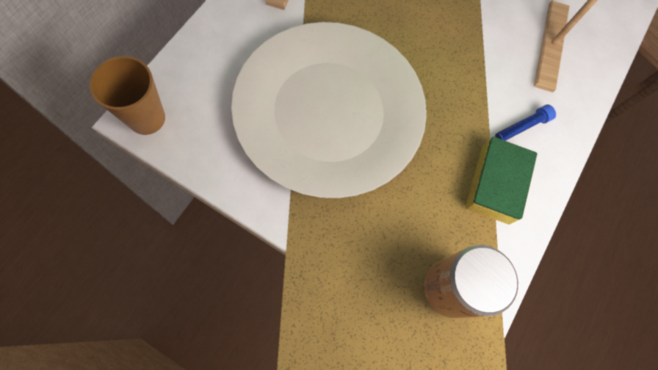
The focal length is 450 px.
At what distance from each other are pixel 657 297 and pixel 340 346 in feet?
4.926

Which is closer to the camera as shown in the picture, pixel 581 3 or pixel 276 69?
pixel 276 69

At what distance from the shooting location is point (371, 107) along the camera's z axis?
2.114 feet

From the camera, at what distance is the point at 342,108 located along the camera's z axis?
25.23 inches

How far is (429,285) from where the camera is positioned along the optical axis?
1.793 ft

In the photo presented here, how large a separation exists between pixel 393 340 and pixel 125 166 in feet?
2.512

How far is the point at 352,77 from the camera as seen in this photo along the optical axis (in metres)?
0.657

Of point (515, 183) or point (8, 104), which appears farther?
point (8, 104)

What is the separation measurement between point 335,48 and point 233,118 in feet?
0.610

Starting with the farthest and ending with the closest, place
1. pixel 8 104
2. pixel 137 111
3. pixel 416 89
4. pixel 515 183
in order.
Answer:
pixel 8 104 > pixel 416 89 > pixel 515 183 > pixel 137 111

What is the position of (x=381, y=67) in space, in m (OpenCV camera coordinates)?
(0.076, -0.170, 0.657)

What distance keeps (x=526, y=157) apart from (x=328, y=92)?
0.285 metres

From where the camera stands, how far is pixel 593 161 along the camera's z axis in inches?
66.28

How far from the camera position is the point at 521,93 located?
674mm

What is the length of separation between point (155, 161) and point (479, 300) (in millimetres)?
437

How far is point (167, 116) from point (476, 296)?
45.7 centimetres

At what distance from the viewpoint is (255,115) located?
619mm

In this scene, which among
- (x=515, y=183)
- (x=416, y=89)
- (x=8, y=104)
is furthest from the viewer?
(x=8, y=104)

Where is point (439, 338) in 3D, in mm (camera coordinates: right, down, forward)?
(137, 190, 558)

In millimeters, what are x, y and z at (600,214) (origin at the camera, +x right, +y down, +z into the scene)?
(973, 107, 1620)

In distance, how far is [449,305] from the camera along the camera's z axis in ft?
1.646

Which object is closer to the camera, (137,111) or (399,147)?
(137,111)

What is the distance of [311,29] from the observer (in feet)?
2.159
